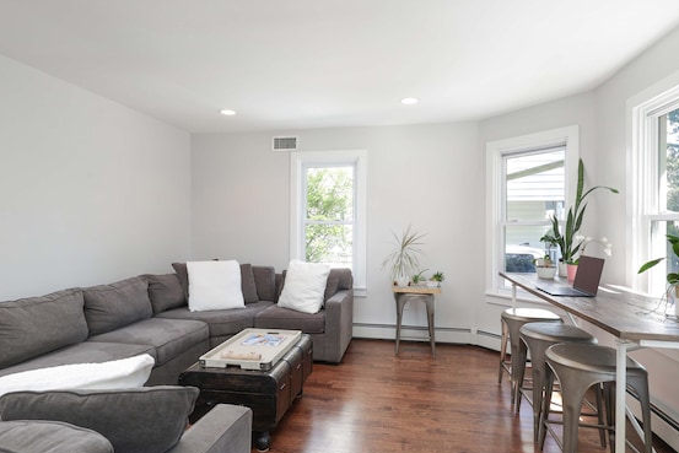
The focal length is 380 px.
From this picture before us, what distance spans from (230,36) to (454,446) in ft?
9.24

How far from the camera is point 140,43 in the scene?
241 cm

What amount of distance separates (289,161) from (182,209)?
1.45m

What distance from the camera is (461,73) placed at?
2944 mm

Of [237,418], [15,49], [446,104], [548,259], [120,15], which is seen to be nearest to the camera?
[237,418]

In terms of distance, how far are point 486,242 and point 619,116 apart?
65.3 inches

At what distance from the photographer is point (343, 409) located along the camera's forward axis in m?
2.73

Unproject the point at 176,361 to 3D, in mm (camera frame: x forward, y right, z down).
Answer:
(2842, -1242, 1025)

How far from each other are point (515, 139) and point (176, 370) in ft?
12.3

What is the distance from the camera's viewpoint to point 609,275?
3074 millimetres

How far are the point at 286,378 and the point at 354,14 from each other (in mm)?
2182

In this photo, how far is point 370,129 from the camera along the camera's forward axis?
4504 mm

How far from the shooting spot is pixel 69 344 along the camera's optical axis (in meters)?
2.52

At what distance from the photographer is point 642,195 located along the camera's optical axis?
2.76 metres

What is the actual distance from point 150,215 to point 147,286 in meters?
0.90

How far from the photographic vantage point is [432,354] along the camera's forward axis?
3.97 metres

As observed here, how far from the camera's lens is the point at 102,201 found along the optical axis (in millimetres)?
3366

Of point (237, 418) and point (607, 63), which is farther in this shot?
point (607, 63)

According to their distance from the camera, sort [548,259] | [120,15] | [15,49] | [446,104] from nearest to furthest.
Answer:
[120,15]
[15,49]
[548,259]
[446,104]

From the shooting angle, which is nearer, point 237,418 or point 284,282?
point 237,418

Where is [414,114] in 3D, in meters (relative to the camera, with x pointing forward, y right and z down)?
(4.05, 0.77, -1.16)

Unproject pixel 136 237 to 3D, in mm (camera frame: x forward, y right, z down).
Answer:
(3816, -2069, 113)

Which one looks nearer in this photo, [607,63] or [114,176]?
[607,63]
